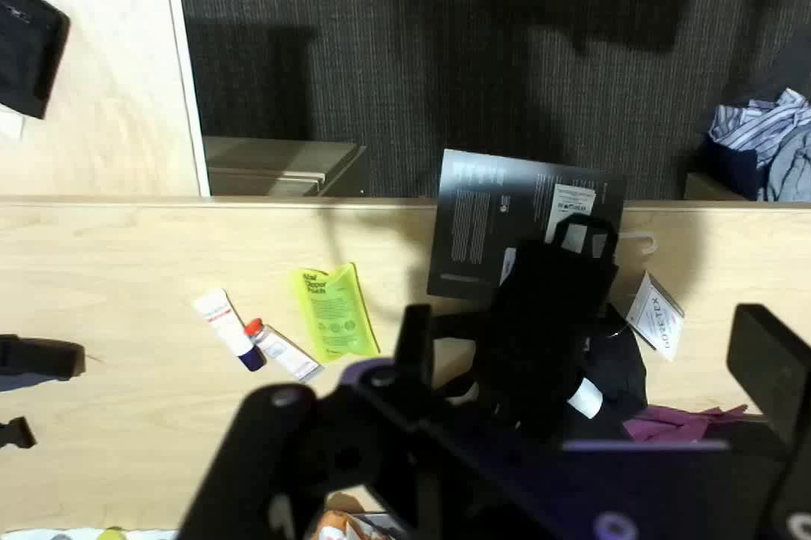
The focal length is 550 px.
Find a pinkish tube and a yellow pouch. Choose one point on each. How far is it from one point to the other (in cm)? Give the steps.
Pinkish tube: at (287, 352), depth: about 52.2 cm
Yellow pouch: at (336, 311), depth: about 49.4 cm
Offset across the image: about 6.8 cm
Depth offset = 52.2 - 49.4 = 2.8 cm
Total distance = sqrt(offset across the image^2 + depth offset^2) = sqrt(6.8^2 + 2.8^2) = 7.4 cm
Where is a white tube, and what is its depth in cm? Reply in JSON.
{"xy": [224, 322], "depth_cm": 50.2}
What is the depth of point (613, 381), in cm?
48.0
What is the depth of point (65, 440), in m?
0.570
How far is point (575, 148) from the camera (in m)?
1.242
